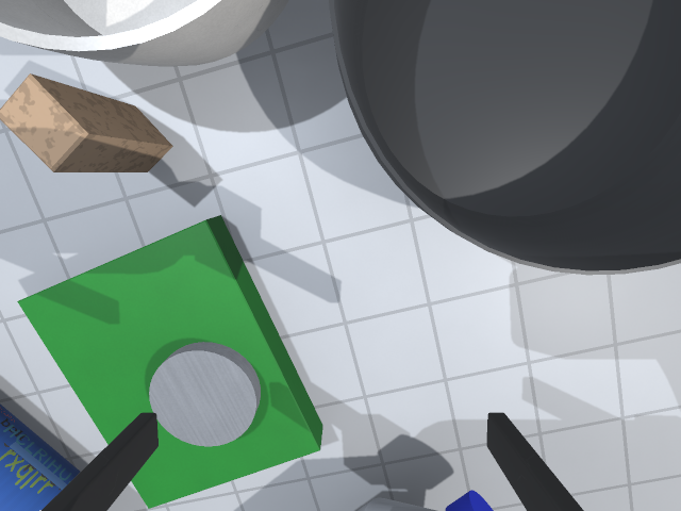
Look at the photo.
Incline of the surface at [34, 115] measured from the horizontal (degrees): 0
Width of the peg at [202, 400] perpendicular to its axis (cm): 4.5
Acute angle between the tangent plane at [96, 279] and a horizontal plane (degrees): 0
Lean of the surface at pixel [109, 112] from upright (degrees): 0
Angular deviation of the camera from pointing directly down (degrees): 13
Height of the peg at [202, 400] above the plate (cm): 0.8
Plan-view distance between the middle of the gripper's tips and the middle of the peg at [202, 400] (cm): 5.8
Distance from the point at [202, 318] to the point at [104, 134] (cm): 7.6
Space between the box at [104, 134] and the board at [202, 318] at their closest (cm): 2.8
